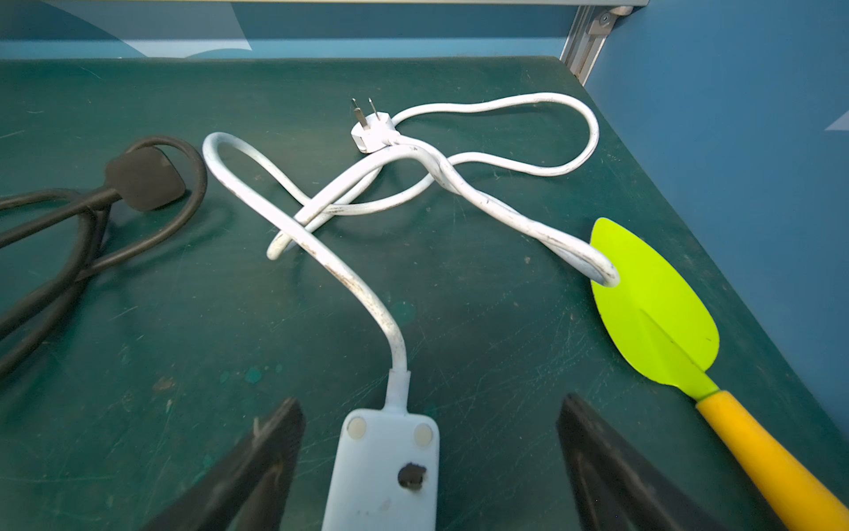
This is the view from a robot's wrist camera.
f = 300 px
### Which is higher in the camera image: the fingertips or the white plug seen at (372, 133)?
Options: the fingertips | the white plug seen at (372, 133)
the white plug seen at (372, 133)

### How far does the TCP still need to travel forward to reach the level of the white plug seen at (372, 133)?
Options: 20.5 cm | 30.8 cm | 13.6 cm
20.5 cm

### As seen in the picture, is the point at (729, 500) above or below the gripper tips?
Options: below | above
below

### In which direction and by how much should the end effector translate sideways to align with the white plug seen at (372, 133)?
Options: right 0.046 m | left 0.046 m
left 0.046 m

